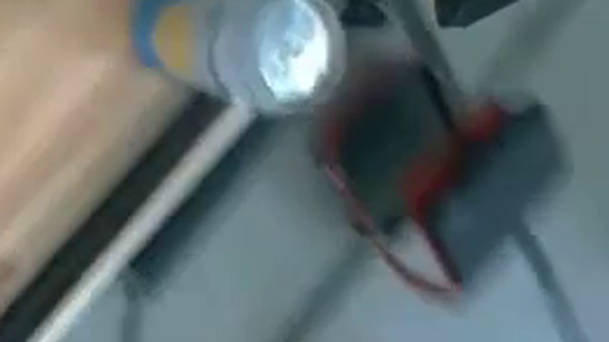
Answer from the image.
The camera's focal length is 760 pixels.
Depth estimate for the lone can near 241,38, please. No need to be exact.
Around 0.3 metres.
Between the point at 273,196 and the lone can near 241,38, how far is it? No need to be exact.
They're about 1.3 metres apart.
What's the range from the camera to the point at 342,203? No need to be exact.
Somewhere near 1.8 metres.
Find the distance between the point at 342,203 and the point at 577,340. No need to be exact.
Roughly 1.3 metres.
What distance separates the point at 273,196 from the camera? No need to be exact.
1.7 metres from the camera.
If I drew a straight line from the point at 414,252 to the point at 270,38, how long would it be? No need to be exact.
It's about 1.6 metres.
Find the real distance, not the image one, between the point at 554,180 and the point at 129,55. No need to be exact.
approx 1.4 metres
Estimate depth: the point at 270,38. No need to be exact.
0.3 metres, roughly.
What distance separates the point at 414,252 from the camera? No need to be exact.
1.9 metres, roughly.
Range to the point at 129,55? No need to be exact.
0.4 metres from the camera.
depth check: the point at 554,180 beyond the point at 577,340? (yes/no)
no
